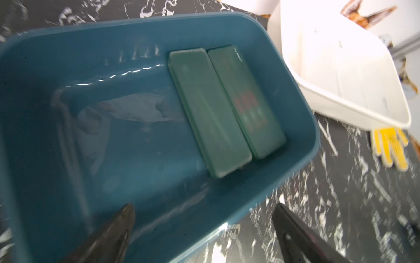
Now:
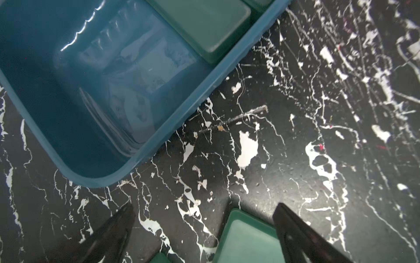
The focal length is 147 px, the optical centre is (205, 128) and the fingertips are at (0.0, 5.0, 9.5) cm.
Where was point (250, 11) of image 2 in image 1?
[251, 157]
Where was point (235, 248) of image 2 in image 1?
out of view
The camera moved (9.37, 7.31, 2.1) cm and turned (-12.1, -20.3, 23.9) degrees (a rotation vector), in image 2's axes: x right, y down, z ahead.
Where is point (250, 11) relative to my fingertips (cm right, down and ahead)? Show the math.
In image 1: (251, 157)
Lens distortion: small, but non-square pixels can throw off triangulation
Depth by eye ≈ 16.2 cm
Right of the camera ≈ 5.0 cm
Down from the camera ≈ -12.0 cm
From the fingertips = (right, down, depth) - fingertips = (5.0, -12.0, 16.2) - (0.0, 5.0, 9.5) = (5.0, -17.0, 6.7) cm
Between the fingers? no
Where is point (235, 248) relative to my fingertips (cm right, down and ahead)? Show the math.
In image 1: out of view, so can't triangulate
Depth by eye ≈ 14.8 cm
Right of the camera ≈ 3.1 cm
Down from the camera ≈ 11.4 cm
From the fingertips = (right, down, depth) - fingertips = (3.1, 11.4, 14.8) - (0.0, 5.0, 9.5) = (3.1, 6.4, 5.3) cm
Between the fingers? no
